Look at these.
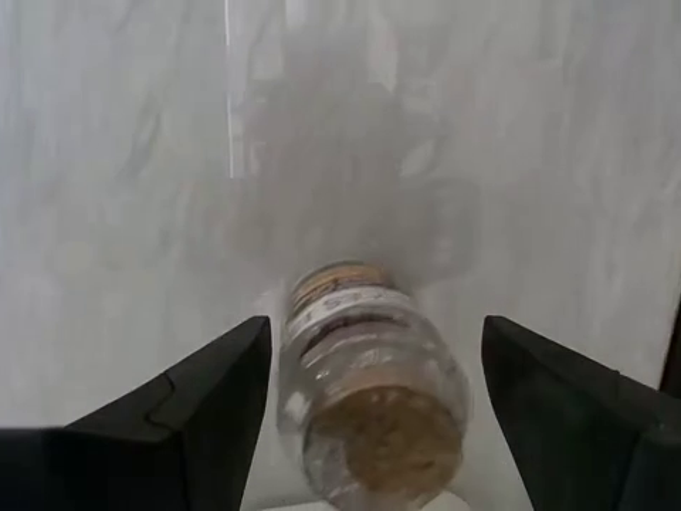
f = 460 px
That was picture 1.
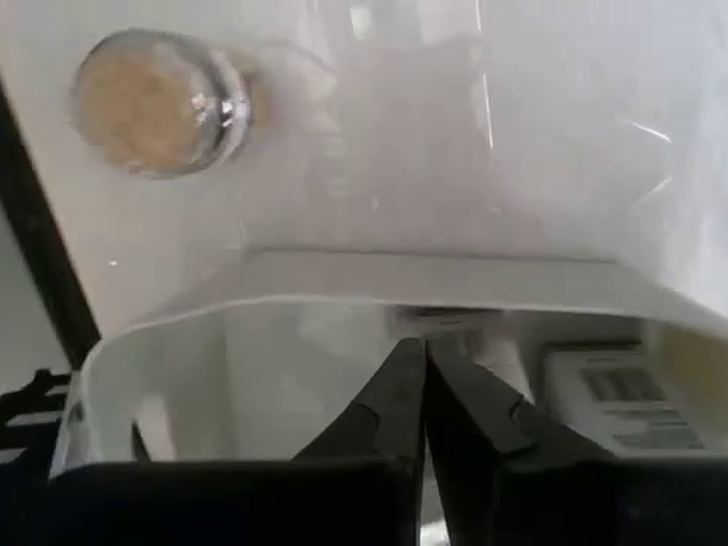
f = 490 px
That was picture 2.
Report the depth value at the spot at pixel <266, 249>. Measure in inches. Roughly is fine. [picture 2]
About 8 in from the camera.
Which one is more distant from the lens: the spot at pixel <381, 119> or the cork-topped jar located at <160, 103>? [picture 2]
That's the spot at pixel <381, 119>.
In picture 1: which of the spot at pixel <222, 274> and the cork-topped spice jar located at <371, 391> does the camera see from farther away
That would be the spot at pixel <222, 274>.
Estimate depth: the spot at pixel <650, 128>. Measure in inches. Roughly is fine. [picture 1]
Maybe 5 in.
